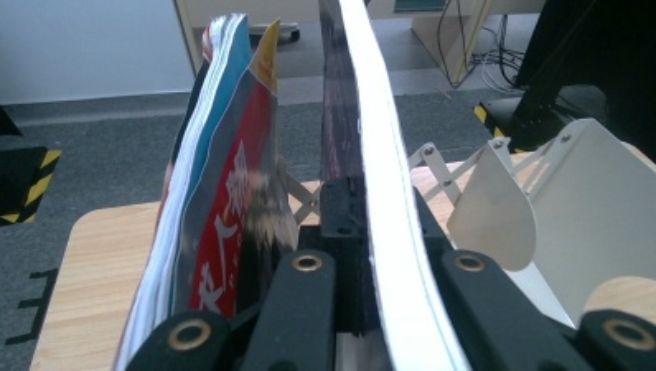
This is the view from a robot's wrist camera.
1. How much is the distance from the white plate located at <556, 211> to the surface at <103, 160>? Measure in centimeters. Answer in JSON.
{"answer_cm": 149.3}
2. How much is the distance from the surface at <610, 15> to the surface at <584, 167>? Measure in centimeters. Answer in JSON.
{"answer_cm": 126.0}
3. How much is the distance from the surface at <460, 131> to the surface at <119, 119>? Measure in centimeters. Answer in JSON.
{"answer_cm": 147.5}
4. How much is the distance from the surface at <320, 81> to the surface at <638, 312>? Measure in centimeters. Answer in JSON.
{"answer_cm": 154.3}
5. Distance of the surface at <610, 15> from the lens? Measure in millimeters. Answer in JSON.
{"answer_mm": 1203}
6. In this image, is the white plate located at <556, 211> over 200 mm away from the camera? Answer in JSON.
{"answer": true}
